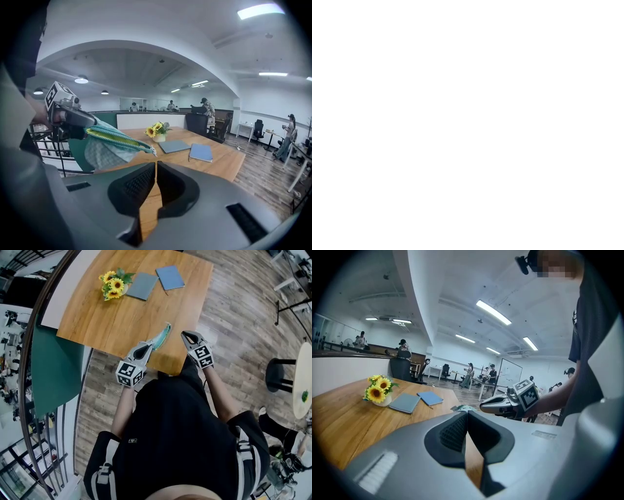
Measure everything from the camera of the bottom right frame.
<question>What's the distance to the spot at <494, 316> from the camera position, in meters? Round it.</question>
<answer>2.43 m</answer>
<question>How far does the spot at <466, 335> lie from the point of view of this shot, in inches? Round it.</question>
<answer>177 in</answer>
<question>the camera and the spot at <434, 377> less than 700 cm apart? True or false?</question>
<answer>True</answer>
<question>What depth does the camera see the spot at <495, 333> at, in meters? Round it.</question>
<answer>3.67 m</answer>
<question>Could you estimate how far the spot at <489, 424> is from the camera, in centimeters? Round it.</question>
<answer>6 cm</answer>
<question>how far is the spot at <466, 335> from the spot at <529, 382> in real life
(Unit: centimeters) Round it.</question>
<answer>505 cm</answer>
